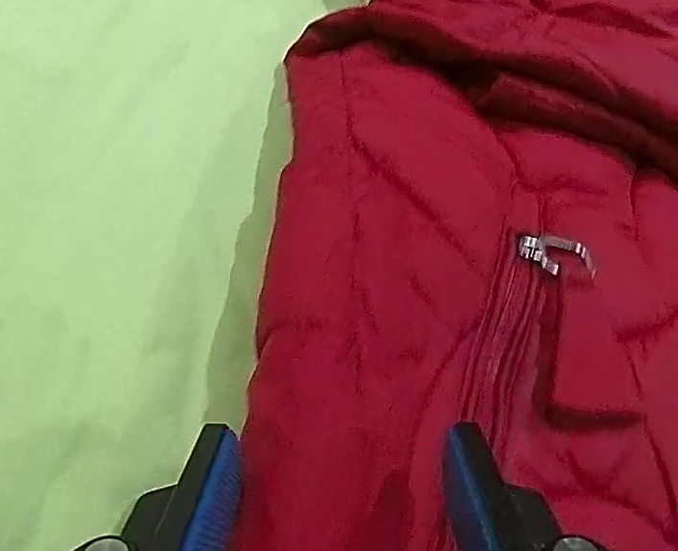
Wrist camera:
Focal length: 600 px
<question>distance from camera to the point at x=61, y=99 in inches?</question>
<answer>7.8 inches</answer>
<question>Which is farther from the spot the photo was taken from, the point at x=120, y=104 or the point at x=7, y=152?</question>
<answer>The point at x=120, y=104</answer>
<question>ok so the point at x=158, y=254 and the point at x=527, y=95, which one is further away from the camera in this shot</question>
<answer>The point at x=527, y=95</answer>
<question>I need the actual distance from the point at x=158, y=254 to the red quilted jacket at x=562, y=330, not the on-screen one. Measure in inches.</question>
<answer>5.1 inches</answer>
